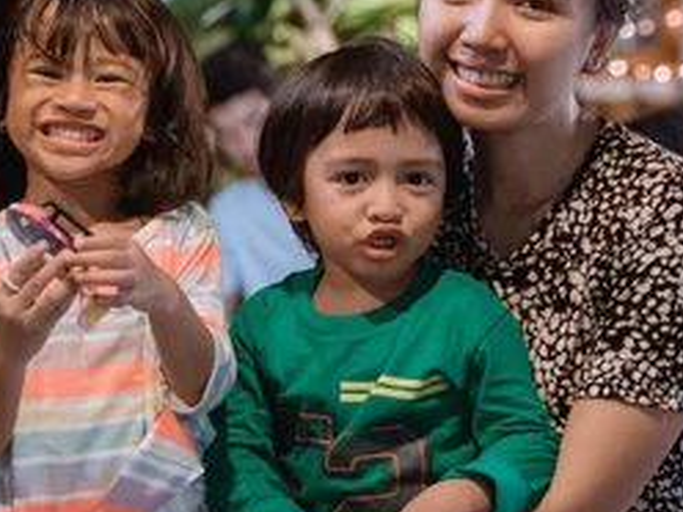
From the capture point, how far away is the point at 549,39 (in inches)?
58.1

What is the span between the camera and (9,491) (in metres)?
1.43

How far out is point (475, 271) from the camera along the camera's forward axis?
5.18 feet

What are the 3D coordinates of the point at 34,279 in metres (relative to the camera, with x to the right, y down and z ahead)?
(-0.22, 0.02, 1.27)

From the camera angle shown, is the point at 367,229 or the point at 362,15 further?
the point at 362,15

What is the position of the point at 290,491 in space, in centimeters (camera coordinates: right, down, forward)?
(-4, 19, 149)

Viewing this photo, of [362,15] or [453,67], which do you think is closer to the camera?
[453,67]

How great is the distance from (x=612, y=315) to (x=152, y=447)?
0.38m

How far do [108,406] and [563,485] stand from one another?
362 millimetres

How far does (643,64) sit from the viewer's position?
24.8 ft

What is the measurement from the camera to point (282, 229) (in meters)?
3.55

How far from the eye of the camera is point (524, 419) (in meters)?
1.45

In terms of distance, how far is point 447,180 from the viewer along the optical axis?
5.21 feet

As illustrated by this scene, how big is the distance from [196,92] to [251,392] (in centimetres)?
26

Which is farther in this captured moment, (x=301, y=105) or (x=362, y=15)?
(x=362, y=15)

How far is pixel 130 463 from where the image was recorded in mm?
1417

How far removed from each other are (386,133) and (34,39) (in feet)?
0.98

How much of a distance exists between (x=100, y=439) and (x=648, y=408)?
0.43 m

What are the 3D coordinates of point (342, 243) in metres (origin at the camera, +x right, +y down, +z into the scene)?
(0.00, -0.01, 1.50)

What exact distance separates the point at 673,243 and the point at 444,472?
0.26 metres

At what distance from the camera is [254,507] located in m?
1.44
